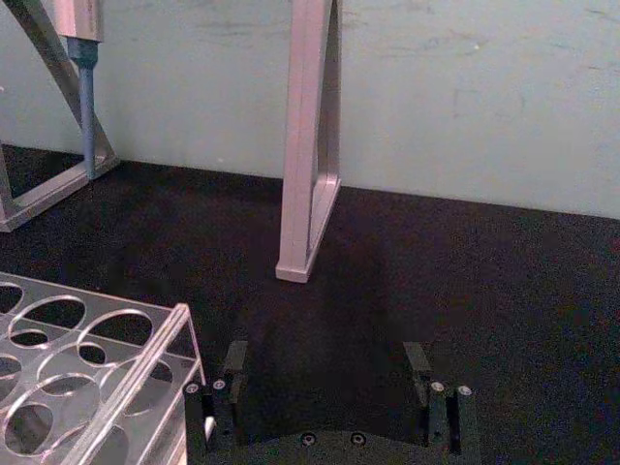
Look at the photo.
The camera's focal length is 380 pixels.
the point at x=483, y=49 compared to the point at x=557, y=210, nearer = point at x=483, y=49
the point at x=385, y=204 depth (from camera) (inches) = 16
direct distance the point at x=511, y=143–the point at x=385, y=204 (inches) = 6
the point at x=511, y=143 distance to camera (inches) = 15
est. distance the point at x=565, y=114 to the point at x=410, y=18 (inches) = 7
